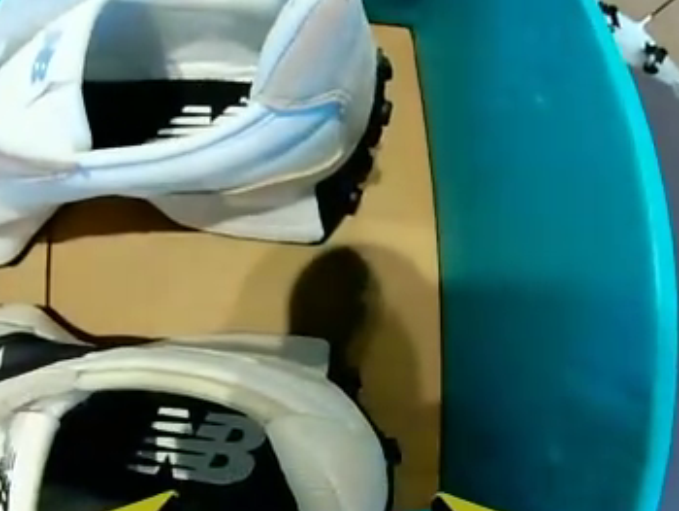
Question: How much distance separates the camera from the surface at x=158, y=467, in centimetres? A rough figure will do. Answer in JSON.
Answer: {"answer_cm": 13}

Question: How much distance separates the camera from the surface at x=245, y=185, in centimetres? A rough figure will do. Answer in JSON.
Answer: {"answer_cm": 13}

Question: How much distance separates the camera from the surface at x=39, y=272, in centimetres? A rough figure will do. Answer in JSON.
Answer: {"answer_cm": 18}

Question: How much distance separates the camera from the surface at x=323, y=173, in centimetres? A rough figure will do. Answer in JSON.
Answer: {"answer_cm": 15}

